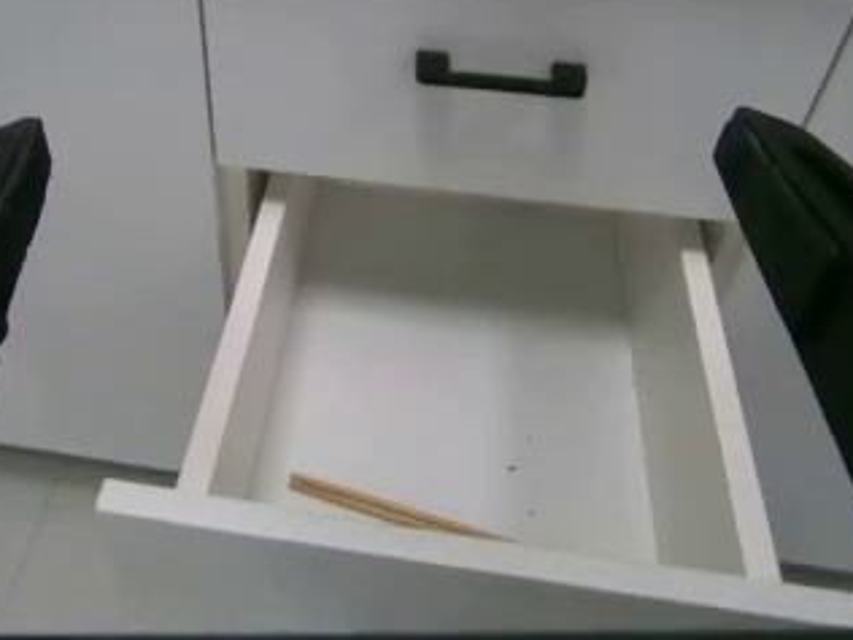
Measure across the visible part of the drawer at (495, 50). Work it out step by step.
Actual span: about 37.3 cm
Edges: (206, 28), (822, 76)
Span in the image = sqrt((822 - 206)^2 + (76 - 28)^2) = 618 px
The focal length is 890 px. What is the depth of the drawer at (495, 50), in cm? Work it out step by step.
Depth = focal length * actual span / span in the image = 890 * 37.3 / 618 = 53.7 cm
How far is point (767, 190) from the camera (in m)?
0.118
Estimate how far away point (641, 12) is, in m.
0.510
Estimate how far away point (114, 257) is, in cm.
70.6
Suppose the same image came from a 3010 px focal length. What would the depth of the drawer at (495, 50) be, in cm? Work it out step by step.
Depth = focal length * actual span / span in the image = 3010 * 37.3 / 618 = 181.7 cm
